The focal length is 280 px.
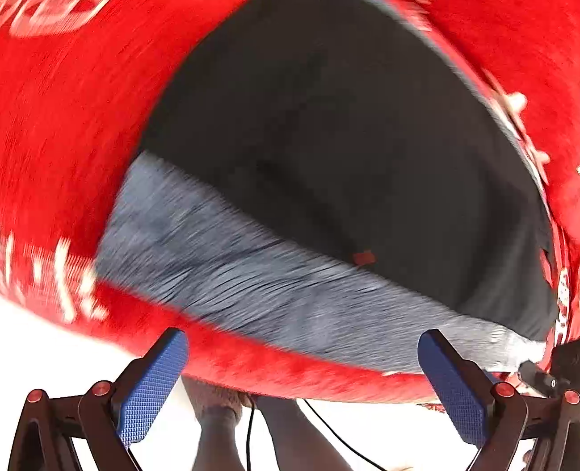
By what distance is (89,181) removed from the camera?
0.114 metres

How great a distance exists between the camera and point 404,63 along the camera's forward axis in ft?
0.654

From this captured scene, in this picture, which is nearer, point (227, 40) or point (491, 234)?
point (227, 40)

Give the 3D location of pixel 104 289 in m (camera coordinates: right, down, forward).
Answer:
(-0.100, 0.028, 0.122)

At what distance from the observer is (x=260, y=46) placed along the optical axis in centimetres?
14.5

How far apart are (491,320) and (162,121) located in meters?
0.331

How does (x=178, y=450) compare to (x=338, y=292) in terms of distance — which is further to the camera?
(x=178, y=450)

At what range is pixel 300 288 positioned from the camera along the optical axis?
5.80 inches

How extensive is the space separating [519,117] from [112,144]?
639mm

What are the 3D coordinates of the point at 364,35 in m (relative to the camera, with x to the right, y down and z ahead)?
(0.062, -0.176, 0.189)

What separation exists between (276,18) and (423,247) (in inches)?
7.84

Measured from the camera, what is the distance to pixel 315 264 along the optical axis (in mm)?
149

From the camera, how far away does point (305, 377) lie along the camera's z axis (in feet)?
0.561

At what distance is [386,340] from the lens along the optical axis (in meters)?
0.170

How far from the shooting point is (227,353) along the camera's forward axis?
148 millimetres

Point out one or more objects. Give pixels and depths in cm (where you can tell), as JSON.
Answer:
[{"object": "thin black cable", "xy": [355, 452]}, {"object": "grey patterned cloth", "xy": [233, 267], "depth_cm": 13.7}, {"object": "red blanket", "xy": [31, 124]}]

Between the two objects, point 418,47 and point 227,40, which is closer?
point 227,40

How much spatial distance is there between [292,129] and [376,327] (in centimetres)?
13.2
